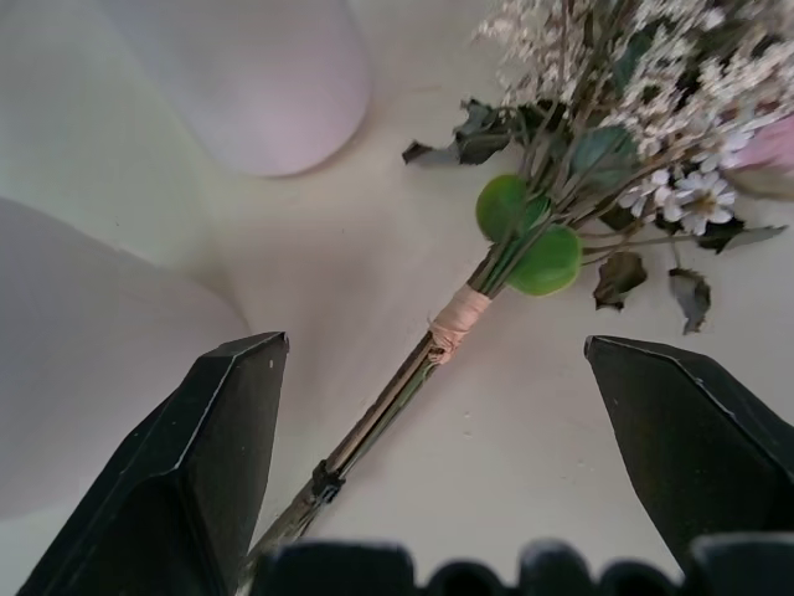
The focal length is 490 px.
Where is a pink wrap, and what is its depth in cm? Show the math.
Pixel: (457, 318)
Edges: (439, 314), (465, 333)
Apparent span = sqrt((465 - 439)^2 + (333 - 314)^2) = 32 px
Real span ≈ 1.1 cm
Distance = focal length * real span / apparent span = 490 * 1.1 / 32 = 16.8 cm
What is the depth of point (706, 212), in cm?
17.5
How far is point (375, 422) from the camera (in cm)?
18.4
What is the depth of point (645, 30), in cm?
15.2
